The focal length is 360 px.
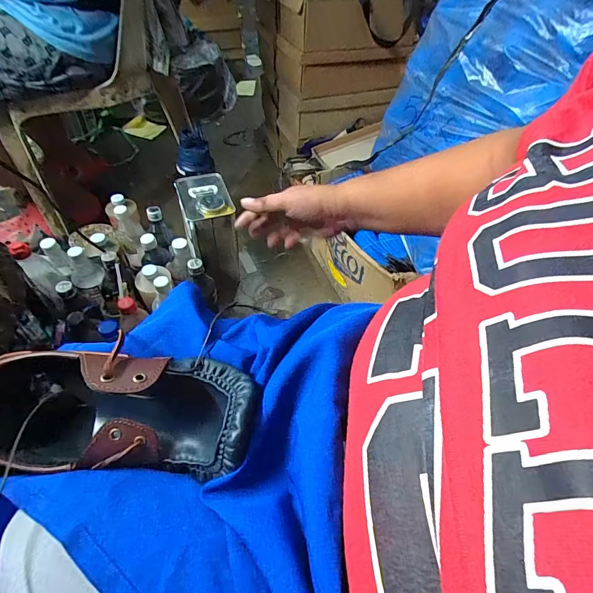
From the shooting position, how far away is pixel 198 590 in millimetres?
217

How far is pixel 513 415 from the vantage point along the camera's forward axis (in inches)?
4.61

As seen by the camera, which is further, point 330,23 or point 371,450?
point 330,23

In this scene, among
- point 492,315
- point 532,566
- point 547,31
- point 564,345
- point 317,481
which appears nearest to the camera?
point 532,566

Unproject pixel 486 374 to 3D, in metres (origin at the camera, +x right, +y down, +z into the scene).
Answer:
(0.069, 0.028, 0.132)

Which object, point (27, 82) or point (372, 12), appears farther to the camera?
point (372, 12)

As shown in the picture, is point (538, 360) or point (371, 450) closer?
point (538, 360)

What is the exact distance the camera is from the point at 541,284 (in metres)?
0.133

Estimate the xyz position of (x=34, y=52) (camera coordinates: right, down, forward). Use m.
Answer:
(-0.468, -0.436, 0.651)

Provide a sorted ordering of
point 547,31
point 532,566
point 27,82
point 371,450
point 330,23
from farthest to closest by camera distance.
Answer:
1. point 330,23
2. point 27,82
3. point 547,31
4. point 371,450
5. point 532,566

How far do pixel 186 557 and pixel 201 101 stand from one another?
1.536 m

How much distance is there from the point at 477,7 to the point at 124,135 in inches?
47.36

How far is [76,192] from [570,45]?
3.488 feet

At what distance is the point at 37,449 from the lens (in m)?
0.316

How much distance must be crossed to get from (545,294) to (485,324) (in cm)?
2.3

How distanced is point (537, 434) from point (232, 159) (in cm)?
137.2

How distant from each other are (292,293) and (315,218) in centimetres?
52.2

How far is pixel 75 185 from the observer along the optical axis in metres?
0.969

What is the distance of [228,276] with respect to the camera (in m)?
0.926

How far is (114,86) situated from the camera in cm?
75.5

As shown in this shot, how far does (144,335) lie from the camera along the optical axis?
32.5 cm

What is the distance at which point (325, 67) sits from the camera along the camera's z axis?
90.1cm

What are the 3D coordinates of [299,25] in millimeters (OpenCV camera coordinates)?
(7, -638, 858)
